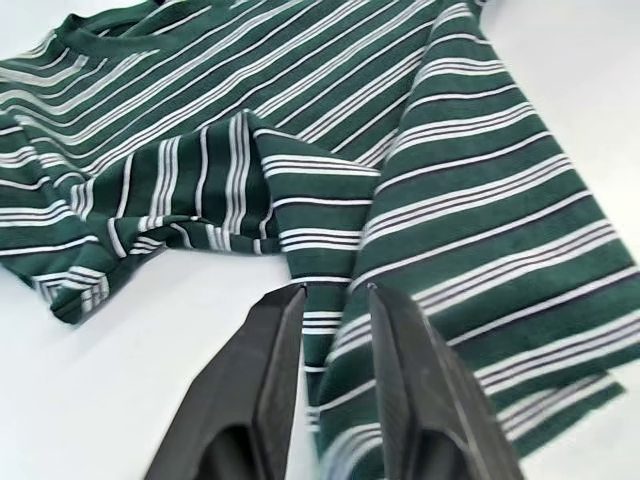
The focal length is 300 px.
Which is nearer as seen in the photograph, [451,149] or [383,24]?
[451,149]

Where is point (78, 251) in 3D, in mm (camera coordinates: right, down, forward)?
(-133, -5, 162)

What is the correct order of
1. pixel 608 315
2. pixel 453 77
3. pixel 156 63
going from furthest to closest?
pixel 156 63 → pixel 453 77 → pixel 608 315

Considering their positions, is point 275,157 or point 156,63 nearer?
point 275,157

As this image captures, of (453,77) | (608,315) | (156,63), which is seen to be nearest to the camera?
(608,315)

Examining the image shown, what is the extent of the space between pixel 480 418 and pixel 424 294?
7.4 centimetres

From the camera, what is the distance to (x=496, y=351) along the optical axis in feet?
0.389

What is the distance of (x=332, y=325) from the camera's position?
131mm

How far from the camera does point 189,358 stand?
14.4 cm

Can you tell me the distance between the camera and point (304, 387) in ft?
0.420

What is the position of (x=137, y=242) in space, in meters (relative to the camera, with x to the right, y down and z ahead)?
(-0.101, -0.010, 0.162)

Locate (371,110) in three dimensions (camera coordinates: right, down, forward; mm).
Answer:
(27, -90, 182)

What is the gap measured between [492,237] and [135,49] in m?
0.291

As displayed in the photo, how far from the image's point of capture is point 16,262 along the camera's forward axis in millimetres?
163

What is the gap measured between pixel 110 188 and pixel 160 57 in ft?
0.416

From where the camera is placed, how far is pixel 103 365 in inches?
5.81

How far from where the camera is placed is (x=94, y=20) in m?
0.248

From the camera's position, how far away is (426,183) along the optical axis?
0.142 meters

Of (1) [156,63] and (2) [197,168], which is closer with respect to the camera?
(2) [197,168]

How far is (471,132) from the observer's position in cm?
15.3

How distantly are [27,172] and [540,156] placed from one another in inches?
11.60

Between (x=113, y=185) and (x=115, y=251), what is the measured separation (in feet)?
0.139

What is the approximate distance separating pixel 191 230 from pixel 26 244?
0.096m
